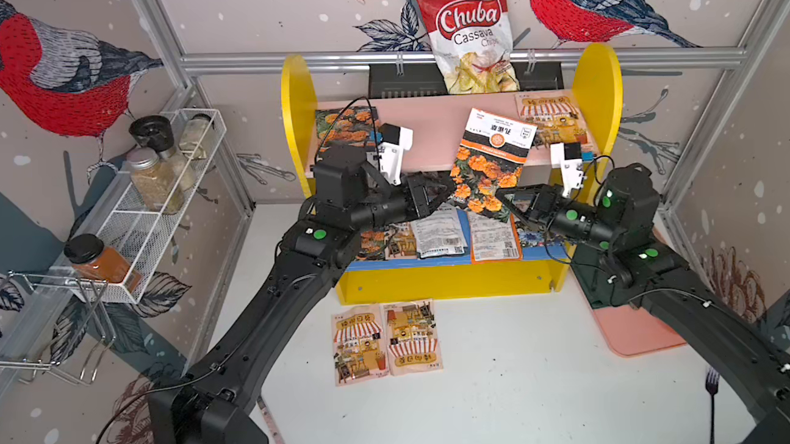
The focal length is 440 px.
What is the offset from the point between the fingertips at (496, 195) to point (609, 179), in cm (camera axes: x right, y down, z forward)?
13.0, -0.9, -13.0
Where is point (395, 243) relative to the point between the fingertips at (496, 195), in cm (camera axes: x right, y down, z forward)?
-18.5, 8.1, 23.3
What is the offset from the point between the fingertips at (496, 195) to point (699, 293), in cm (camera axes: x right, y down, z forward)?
21.8, 13.4, -18.2
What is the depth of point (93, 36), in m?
0.743
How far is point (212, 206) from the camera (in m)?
1.132
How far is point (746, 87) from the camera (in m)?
0.979
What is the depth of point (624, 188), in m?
0.570
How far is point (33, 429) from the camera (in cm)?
63.8
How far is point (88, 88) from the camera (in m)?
0.743
